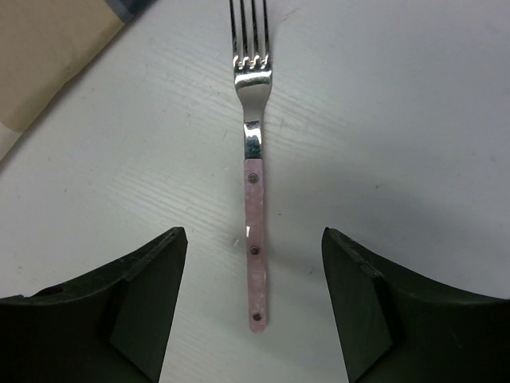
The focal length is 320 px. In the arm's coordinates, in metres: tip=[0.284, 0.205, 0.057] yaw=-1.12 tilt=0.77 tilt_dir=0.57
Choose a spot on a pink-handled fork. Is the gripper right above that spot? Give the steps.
Pink-handled fork: at (255, 199)
Where the gripper would land: (263, 215)
Error right in the picture ≈ -0.005 m
Error up in the picture ≈ 0.010 m
Picture right, in the arm's axes = (cos(yaw), sin(yaw)) = (cos(-1.12), sin(-1.12)) = (0.436, -0.900)
Picture up, in the arm's axes = (-sin(yaw), cos(yaw)) = (0.900, 0.436)
Move = error right × picture right + error up × picture up = -0.005 × (0.436, -0.900) + 0.010 × (0.900, 0.436) = (0.007, 0.009) m
Target = tip + move = (0.284, 0.205) + (0.007, 0.009) = (0.291, 0.214) m
Distance to move = √(0.007² + 0.009²) = 0.011 m
Lined up (within 0.02 m)? 0.011 < 0.02, so yes
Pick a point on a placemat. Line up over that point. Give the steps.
Placemat: at (48, 48)
Where the gripper would land: (263, 215)
Error right in the picture ≈ -0.139 m
Error up in the picture ≈ 0.110 m
Picture right, in the arm's axes = (cos(yaw), sin(yaw)) = (cos(-1.12), sin(-1.12)) = (0.436, -0.900)
Picture up, in the arm's axes = (-sin(yaw), cos(yaw)) = (0.900, 0.436)
Move = error right × picture right + error up × picture up = -0.139 × (0.436, -0.900) + 0.110 × (0.900, 0.436) = (0.038, 0.173) m
Target = tip + move = (0.284, 0.205) + (0.038, 0.173) = (0.322, 0.378) m
Distance to move = √(0.038² + 0.173²) = 0.177 m
Lined up before moving (within 0.02 m)? 0.177 ≥ 0.02, so no
